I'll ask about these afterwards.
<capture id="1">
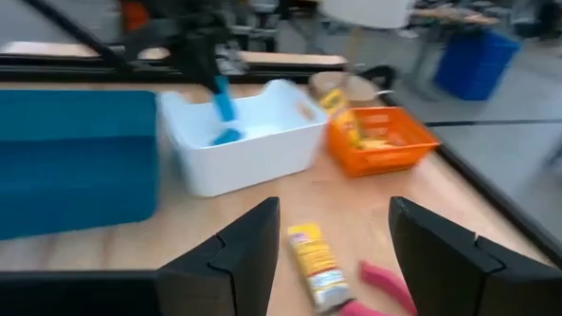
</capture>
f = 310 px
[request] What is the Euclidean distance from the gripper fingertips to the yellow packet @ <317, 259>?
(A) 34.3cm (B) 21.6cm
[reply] (B)
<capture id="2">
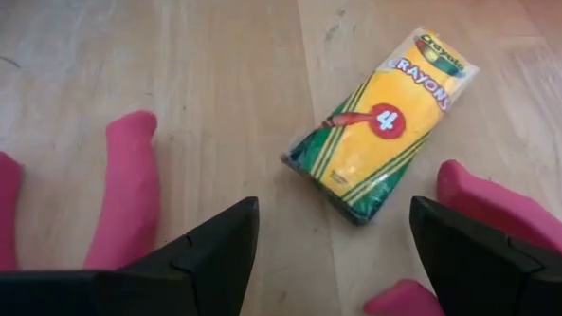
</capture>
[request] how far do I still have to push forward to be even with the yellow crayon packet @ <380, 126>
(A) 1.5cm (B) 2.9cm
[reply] (A)
